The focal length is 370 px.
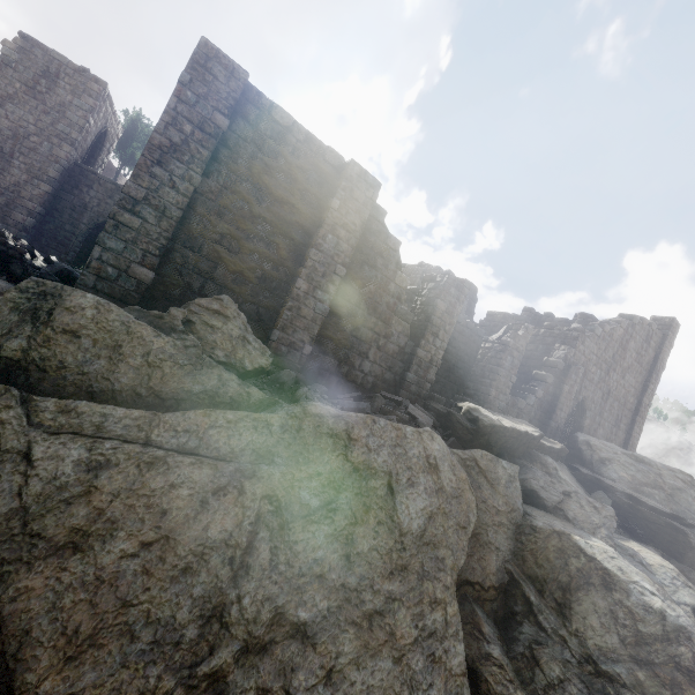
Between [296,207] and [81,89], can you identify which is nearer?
[296,207]

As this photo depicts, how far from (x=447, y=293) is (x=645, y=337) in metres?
18.0

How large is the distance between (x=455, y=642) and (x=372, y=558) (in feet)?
6.84

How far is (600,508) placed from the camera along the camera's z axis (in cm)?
1099

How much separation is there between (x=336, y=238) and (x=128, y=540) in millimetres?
8943

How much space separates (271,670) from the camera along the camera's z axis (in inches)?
213

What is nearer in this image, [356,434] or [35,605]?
[35,605]

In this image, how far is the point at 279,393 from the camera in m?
9.59

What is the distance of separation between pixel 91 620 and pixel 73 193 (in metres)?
24.1

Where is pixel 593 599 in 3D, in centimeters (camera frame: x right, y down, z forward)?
(512, 523, 791)

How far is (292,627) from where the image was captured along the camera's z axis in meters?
5.75

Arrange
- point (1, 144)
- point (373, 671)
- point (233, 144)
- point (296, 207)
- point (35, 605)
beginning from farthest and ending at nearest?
point (1, 144), point (296, 207), point (233, 144), point (373, 671), point (35, 605)

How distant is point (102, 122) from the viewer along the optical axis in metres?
21.9

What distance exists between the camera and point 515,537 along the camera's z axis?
9147 mm

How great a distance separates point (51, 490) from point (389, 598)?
5.63m

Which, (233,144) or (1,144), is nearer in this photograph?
(233,144)

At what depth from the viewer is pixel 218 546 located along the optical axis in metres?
5.67

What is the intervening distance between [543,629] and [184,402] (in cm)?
869

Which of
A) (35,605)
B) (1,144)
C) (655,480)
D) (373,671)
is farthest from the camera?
(1,144)

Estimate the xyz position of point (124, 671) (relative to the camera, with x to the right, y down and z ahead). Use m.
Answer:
(-2.85, 4.12, 4.73)

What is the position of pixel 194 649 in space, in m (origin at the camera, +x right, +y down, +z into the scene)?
(-2.11, 4.15, 5.12)

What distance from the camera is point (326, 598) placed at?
20.0 ft

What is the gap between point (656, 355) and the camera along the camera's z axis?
80.7 ft
